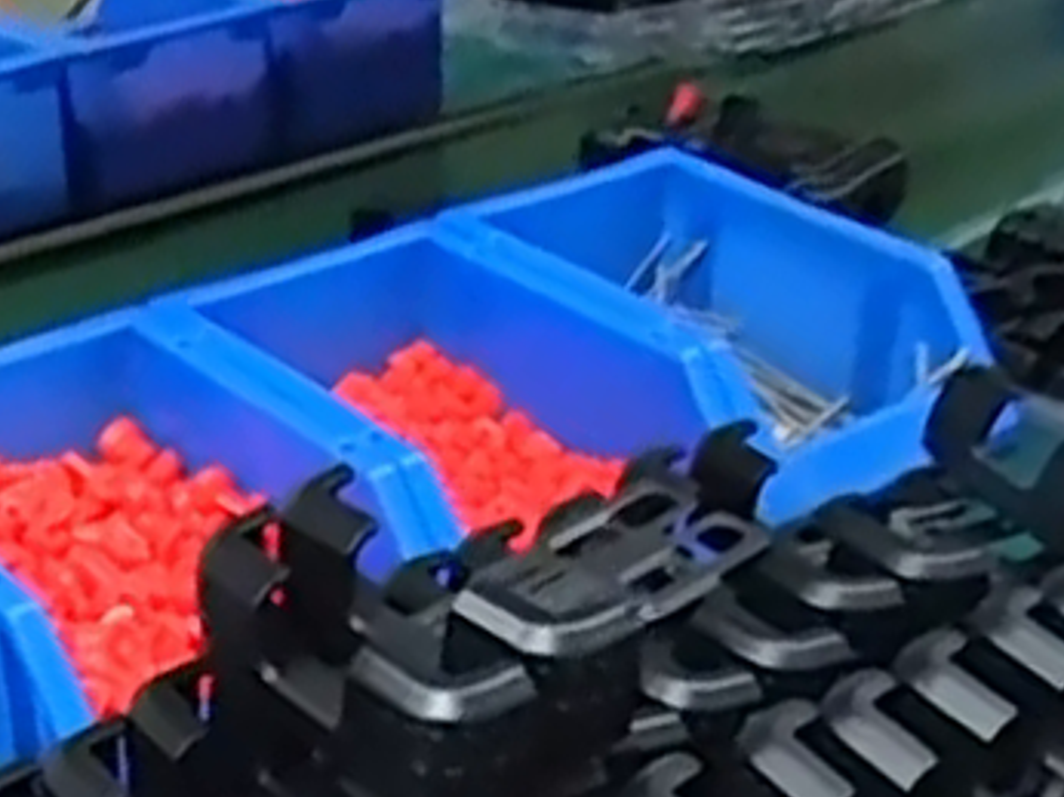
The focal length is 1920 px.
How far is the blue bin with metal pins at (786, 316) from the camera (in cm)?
69.6
